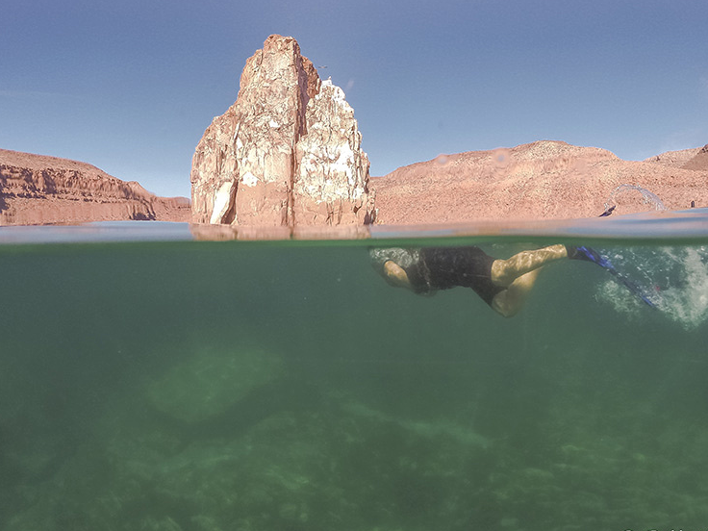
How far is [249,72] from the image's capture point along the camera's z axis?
29.9m

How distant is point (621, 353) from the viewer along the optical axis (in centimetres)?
2284

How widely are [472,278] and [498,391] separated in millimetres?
4734

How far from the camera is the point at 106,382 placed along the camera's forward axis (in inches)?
624

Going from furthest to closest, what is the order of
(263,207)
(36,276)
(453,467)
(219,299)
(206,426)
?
(263,207) > (219,299) > (36,276) > (206,426) > (453,467)

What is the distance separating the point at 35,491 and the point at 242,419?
4.14 meters

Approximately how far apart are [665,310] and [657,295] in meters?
0.57

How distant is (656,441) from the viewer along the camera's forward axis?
9.99 meters

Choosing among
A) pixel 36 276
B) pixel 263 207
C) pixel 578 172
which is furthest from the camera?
pixel 578 172

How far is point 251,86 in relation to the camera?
27.9m

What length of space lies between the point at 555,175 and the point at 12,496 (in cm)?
6493

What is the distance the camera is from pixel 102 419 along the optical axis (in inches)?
427

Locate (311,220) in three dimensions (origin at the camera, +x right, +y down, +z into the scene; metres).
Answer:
(-2.49, -2.61, 24.90)

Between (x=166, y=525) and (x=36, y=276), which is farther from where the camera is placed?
(x=36, y=276)

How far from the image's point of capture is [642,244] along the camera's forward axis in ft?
40.6

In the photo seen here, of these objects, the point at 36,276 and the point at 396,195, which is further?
the point at 396,195

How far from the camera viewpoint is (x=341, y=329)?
2770 cm

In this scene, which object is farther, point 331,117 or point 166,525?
point 331,117

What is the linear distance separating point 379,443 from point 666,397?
9809 mm

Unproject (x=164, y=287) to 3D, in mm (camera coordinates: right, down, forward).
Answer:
(-8524, 976, 19298)

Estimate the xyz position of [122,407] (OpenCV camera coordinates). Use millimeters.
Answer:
(-6054, 3713, 11183)

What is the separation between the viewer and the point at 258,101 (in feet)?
86.8

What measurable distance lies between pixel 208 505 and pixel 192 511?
25 centimetres
